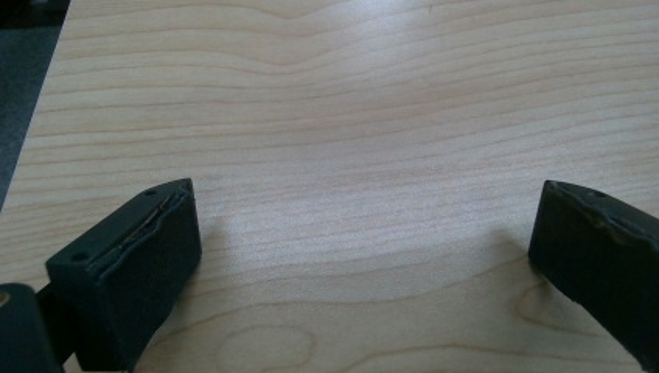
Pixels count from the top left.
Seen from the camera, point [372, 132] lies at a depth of 12 cm.
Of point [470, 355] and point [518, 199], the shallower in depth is point [470, 355].
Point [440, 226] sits 10 cm from the camera.
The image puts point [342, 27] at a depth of 14 cm.
